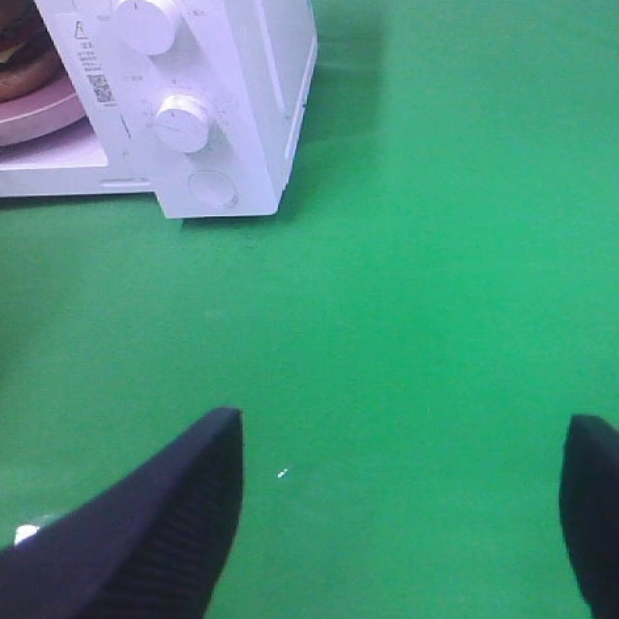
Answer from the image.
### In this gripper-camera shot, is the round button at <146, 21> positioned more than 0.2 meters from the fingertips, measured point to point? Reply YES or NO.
YES

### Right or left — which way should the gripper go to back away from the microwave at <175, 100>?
right

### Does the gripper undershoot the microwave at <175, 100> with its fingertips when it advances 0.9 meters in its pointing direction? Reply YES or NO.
NO

